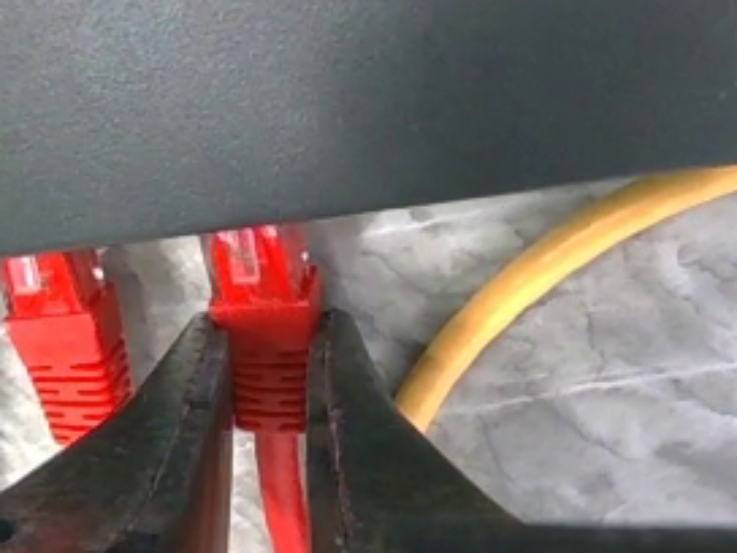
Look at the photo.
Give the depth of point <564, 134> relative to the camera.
11.4 cm
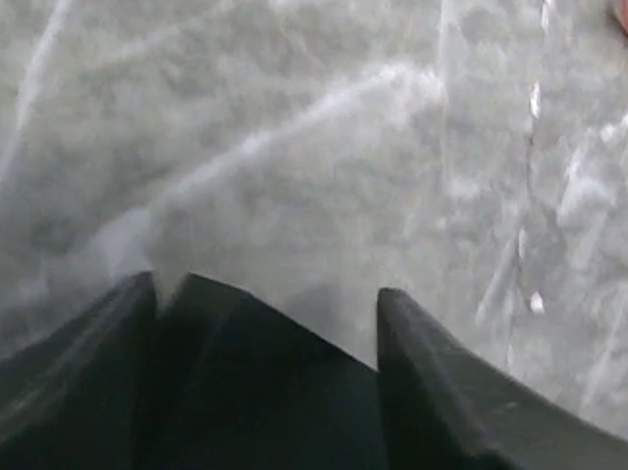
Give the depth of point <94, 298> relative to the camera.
14.9 cm
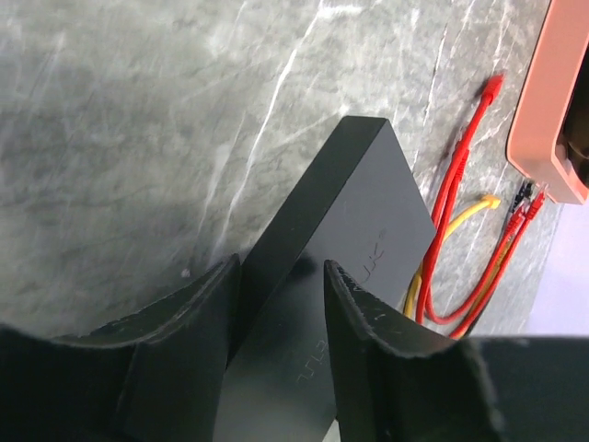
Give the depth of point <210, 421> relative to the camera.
11.3 cm
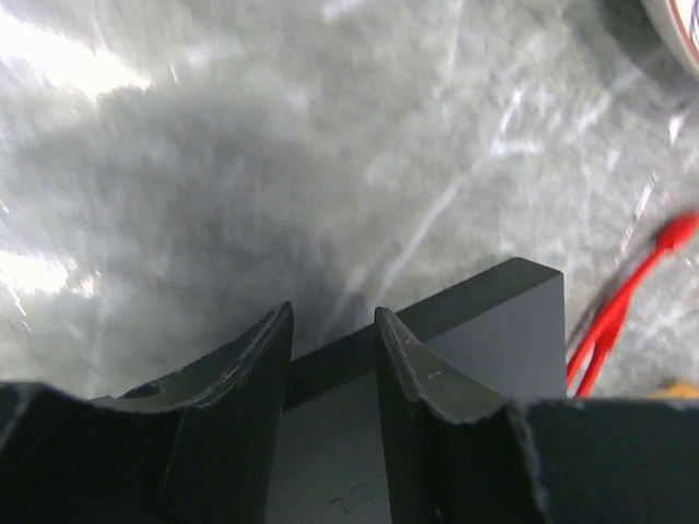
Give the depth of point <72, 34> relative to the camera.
10.7 cm
